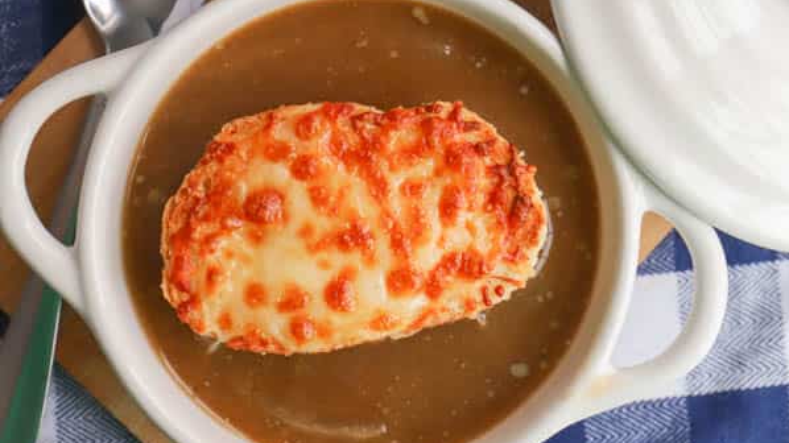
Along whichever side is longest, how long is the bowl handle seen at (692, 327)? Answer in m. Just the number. 0.051
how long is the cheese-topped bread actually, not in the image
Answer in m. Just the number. 0.095
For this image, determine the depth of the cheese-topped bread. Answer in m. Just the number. 0.514
